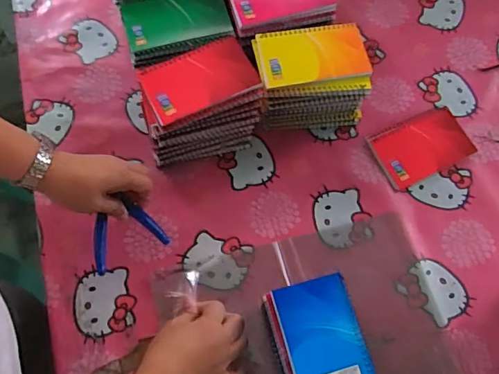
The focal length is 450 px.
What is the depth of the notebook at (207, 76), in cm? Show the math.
Opposite edges: (149, 104), (252, 64)
True size: about 13.6 cm
Apparent size = sqrt((252 - 149)^2 + (104 - 64)^2) = 110 px
Distance from the camera = focal length * true size / apparent size = 450 * 13.6 / 110 = 55.6 cm
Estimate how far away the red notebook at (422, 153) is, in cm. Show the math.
Opposite edges: (380, 166), (460, 126)
True size: about 12.6 cm
Apparent size = sqrt((460 - 380)^2 + (166 - 126)^2) = 89 px
Distance from the camera = focal length * true size / apparent size = 450 * 12.6 / 89 = 63.7 cm
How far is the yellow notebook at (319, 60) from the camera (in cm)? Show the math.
Opposite edges: (257, 62), (365, 47)
True size: about 13.7 cm
Apparent size = sqrt((365 - 257)^2 + (62 - 47)^2) = 109 px
Distance from the camera = focal length * true size / apparent size = 450 * 13.7 / 109 = 56.6 cm
